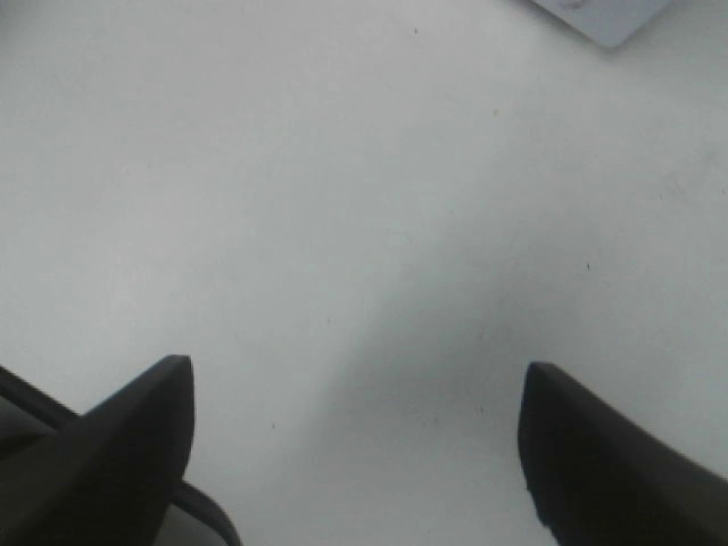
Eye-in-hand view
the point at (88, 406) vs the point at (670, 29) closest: point at (88, 406)
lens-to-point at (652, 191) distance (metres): 0.323
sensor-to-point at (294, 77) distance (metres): 0.309
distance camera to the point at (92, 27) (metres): 0.302
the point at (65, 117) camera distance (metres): 0.296
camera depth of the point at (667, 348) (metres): 0.315
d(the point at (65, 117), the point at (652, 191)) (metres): 0.319
